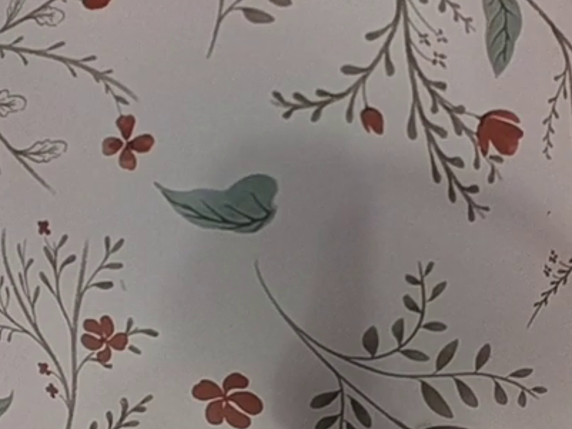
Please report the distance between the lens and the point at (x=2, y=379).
It's roughly 12.1cm from the lens.

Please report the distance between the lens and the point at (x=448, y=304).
It's roughly 11.1cm from the lens.

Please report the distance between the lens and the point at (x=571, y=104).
It's roughly 10.4cm from the lens.

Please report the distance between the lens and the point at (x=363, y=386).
It's roughly 11.4cm from the lens.

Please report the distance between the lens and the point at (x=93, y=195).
It's roughly 11.4cm from the lens.

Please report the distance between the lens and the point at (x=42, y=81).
It's roughly 11.3cm from the lens.

